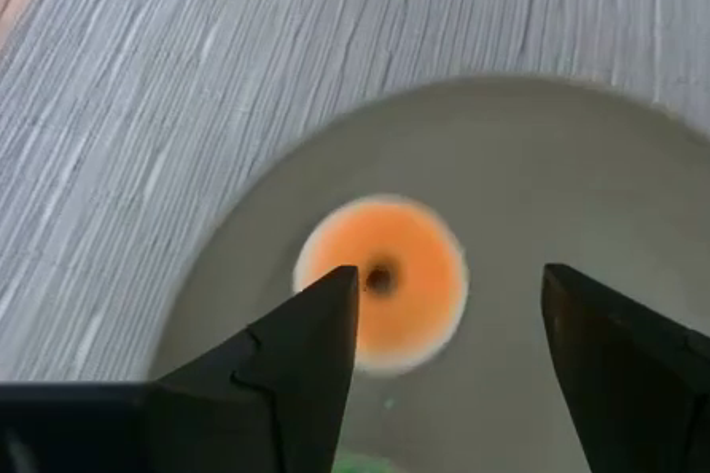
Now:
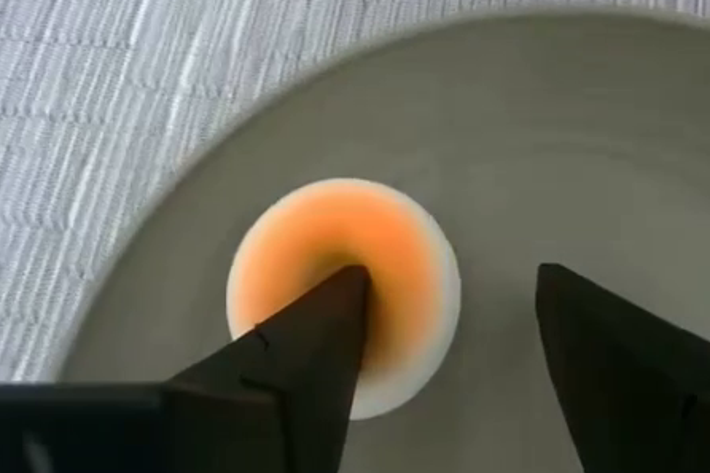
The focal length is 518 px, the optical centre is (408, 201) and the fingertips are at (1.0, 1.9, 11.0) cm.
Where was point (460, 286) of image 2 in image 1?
[468, 280]
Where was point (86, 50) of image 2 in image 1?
[162, 63]
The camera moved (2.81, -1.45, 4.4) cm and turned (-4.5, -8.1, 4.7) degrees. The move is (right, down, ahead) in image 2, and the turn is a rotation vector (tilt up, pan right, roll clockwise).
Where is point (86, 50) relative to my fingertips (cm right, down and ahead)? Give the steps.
Same point in image 1: (162, 63)
Lens distortion: small
Without the rotation = (162, 63) rotated by (4.5, 8.1, -4.7) degrees = (231, 45)
Shift in x = 231 − 86 = 145 px
Pixels from centre = 231 − 408 = -177 px
Depth = (focal length × move right − pixels from centre × move ahead) ÷ shift = (518 × 2.81 − (-177) × 4.4) ÷ 145 = (1455.58 − (-778.8)) ÷ 145 = 2234.38 ÷ 145 = 15.4 cm
Right of the camera ≈ -9.7 cm
Down from the camera ≈ -4.6 cm
From the fingertips = (right, down, depth) − fingertips = (-9.7, -4.6, 15.4) − (1.0, 1.9, 11.0) = (-10.7, -6.5, 4.4) cm
Between the fingers? no
